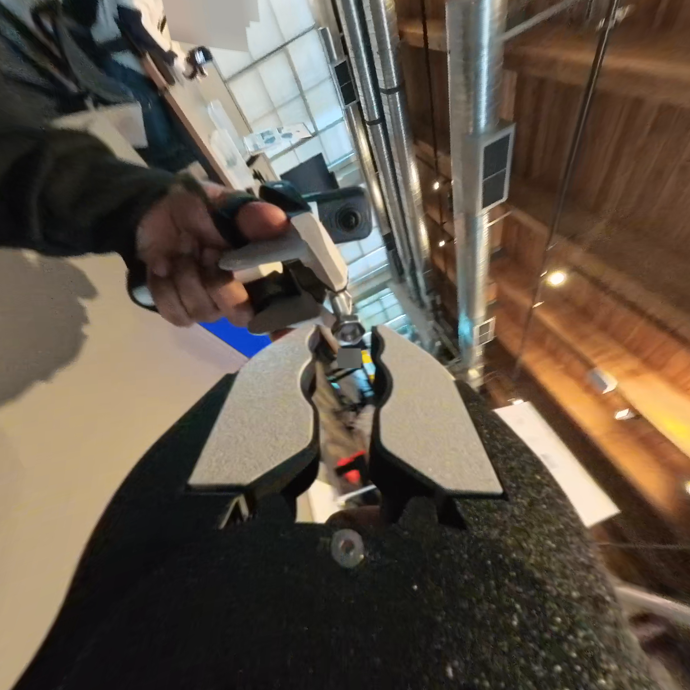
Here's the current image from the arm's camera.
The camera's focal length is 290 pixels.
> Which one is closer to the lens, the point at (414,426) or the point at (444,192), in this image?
the point at (414,426)
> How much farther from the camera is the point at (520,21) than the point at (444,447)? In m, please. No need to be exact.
approximately 2.3m
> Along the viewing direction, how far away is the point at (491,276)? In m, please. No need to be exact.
approximately 4.3m
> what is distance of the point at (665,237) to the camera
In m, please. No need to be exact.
approximately 2.3m
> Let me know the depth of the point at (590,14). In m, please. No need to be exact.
approximately 2.0m
